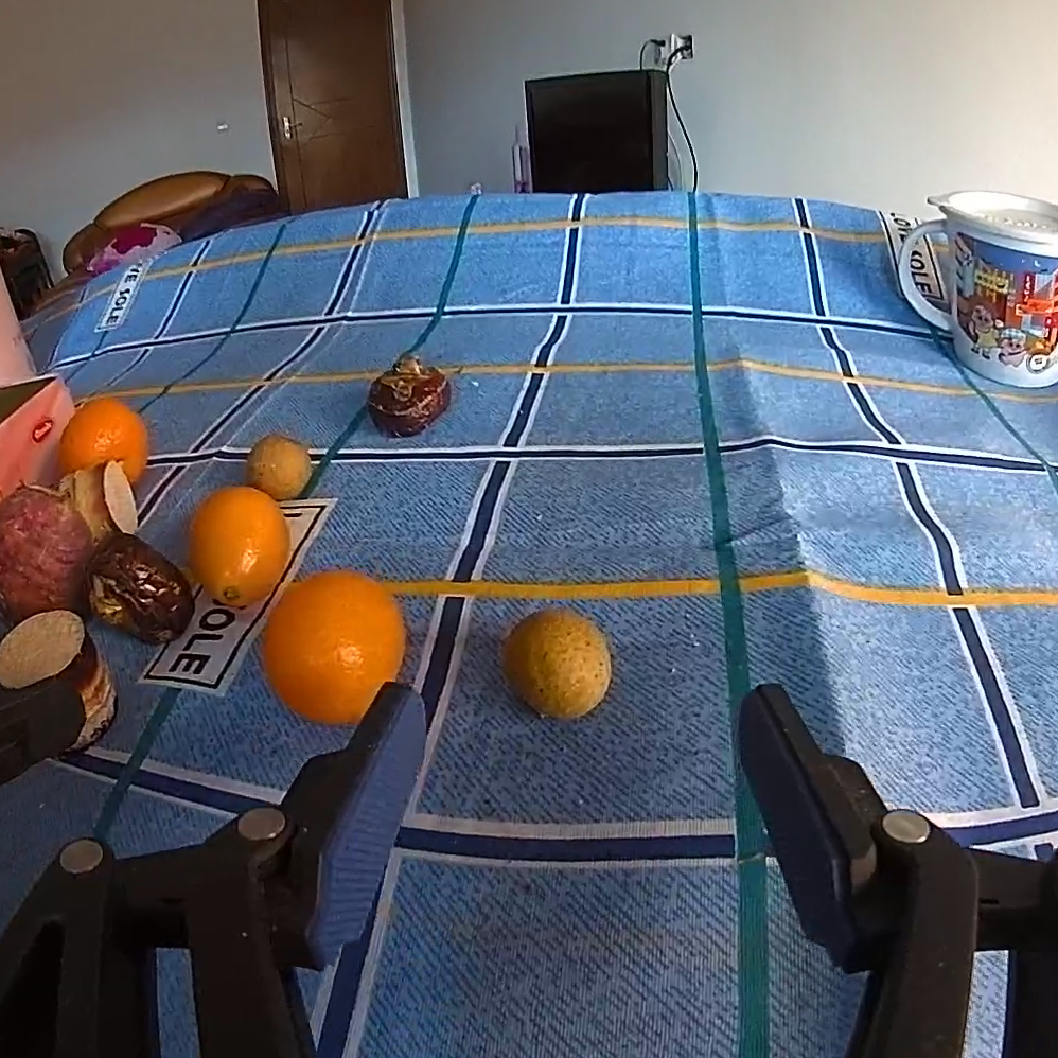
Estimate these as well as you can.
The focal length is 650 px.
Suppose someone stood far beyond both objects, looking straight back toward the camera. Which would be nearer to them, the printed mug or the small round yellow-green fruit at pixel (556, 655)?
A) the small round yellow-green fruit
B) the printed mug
B) the printed mug
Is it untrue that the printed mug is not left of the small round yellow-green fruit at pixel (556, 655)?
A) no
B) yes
A) no
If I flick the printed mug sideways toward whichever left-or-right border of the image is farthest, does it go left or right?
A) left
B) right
A) left
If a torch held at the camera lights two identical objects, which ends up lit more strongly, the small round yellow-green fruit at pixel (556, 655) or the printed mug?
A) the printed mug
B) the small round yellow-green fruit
B) the small round yellow-green fruit
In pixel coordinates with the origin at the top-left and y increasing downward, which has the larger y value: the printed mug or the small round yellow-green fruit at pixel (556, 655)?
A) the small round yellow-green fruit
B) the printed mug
A) the small round yellow-green fruit
